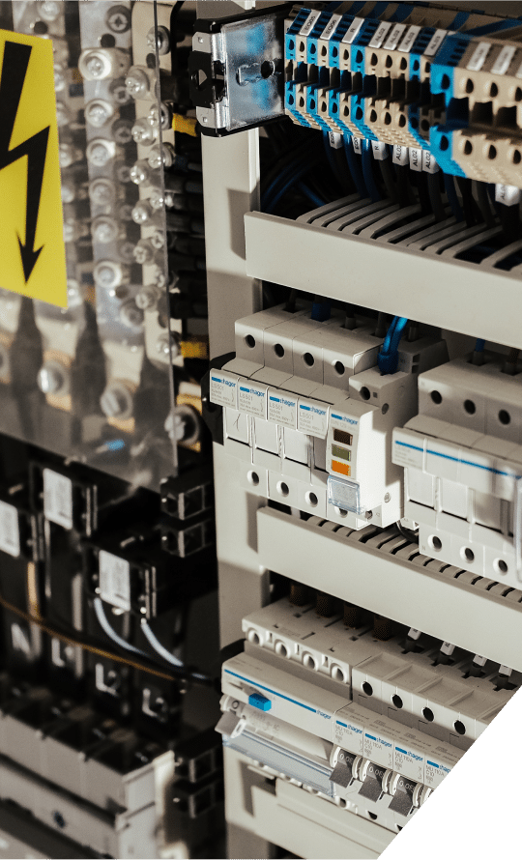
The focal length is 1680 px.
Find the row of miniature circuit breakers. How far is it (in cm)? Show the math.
Position in the image: (351, 711)
Edge pixels: (223, 673), (470, 743)
Span in the image = sqrt((470 - 223)**2 + (743 - 673)**2) = 257 px
True span ~ 11.2 cm
Distance = focal length * true span / span in the image = 1680 * 11.2 / 257 = 73.2 cm
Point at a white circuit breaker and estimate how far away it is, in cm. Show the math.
Position in the image: (319, 412)
Edge pixels: (261, 311), (385, 526)
Span in the image = sqrt((385 - 261)**2 + (526 - 311)**2) = 248 px
True span ~ 10.2 cm
Distance = focal length * true span / span in the image = 1680 * 10.2 / 248 = 69.1 cm
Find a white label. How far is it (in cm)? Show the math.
Position in the image: (114, 580)
Edge pixels: (104, 550), (124, 611)
Span in the image = sqrt((124 - 104)**2 + (611 - 550)**2) = 64 px
True span ~ 3.2 cm
Distance = focal length * true span / span in the image = 1680 * 3.2 / 64 = 84.0 cm
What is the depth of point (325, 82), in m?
0.669
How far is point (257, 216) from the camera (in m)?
0.704
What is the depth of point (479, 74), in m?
0.601
